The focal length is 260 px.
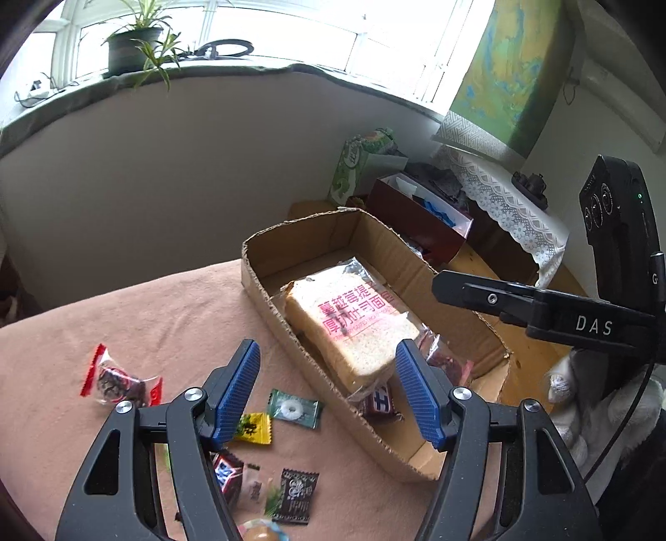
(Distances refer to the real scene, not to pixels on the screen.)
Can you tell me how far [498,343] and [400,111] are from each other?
828mm

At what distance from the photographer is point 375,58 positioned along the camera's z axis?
1.19 m

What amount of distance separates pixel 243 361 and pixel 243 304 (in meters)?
0.16

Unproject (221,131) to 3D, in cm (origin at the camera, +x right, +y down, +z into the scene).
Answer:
(-25.9, -35.5, 51.3)

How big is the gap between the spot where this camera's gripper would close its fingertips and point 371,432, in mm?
71

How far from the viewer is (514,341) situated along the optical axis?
0.69 m

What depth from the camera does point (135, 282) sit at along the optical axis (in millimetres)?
668

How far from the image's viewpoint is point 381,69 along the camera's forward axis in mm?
1271

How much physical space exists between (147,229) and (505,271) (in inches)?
61.26

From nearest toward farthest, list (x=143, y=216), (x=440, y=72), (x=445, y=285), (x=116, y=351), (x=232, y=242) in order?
(x=445, y=285)
(x=116, y=351)
(x=143, y=216)
(x=232, y=242)
(x=440, y=72)

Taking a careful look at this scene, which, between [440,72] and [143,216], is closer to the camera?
[143,216]

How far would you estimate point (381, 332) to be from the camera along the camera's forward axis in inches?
8.07

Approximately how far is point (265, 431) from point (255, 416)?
1.5cm

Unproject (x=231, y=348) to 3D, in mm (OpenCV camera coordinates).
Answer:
(-89, 66, 219)

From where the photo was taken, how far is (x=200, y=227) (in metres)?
0.69

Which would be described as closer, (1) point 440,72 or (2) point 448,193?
(2) point 448,193

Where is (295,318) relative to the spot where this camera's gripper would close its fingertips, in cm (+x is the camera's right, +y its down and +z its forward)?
(-2.7, 0.1, 8.7)

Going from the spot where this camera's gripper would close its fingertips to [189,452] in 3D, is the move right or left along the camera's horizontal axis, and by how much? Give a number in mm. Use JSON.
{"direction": "left", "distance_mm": 36}

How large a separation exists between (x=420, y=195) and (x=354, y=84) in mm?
415

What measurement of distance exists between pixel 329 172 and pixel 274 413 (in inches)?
30.54

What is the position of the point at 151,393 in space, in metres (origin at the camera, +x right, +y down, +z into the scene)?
(-0.139, 0.092, 0.151)

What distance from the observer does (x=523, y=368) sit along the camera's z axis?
2.033ft

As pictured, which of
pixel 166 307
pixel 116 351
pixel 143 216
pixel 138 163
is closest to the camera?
pixel 116 351

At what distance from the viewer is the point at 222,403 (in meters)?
0.07

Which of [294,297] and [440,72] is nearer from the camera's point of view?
[294,297]

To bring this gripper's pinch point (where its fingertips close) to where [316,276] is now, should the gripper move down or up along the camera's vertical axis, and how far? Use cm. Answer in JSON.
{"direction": "up", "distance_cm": 3.5}

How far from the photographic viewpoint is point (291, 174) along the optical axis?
0.74 m
